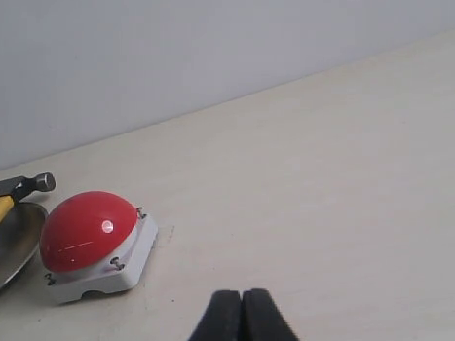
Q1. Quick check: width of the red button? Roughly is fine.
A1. roughly 9 cm

